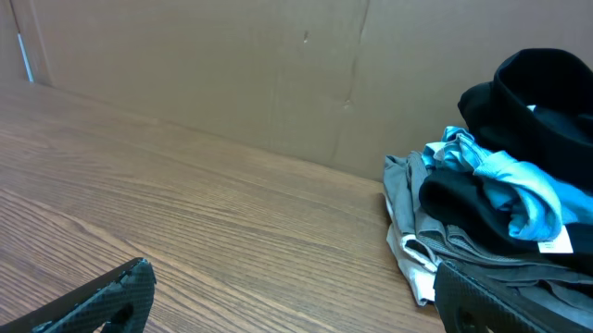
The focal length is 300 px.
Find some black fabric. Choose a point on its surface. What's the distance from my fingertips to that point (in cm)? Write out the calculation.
Where the fingertips would meet: pixel (293, 275), depth ≈ 9.5 cm
Black fabric: pixel (542, 78), depth ≈ 33.3 cm
Ahead = object depth - fingertip depth = 33.3 - 9.5 = 23.8 cm
Right of the fingertips ≈ 27.9 cm
Down from the fingertips ≈ -13.3 cm
Total distance = √(ahead² + right² + down²) = √(23.8² + 27.9² + (-13.3)²) = 39.0 cm
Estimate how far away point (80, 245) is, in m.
0.338
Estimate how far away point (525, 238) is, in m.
0.304
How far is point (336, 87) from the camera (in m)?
0.589
